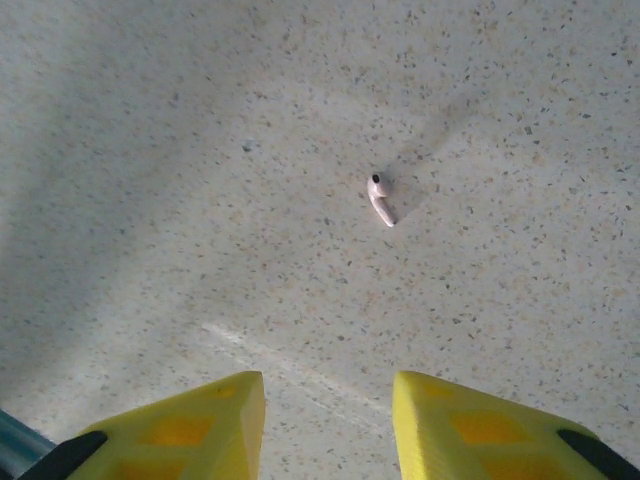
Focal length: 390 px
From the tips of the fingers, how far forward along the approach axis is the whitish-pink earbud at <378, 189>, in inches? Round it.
6

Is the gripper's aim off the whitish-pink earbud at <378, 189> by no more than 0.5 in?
no

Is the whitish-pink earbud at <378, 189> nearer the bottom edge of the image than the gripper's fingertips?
no

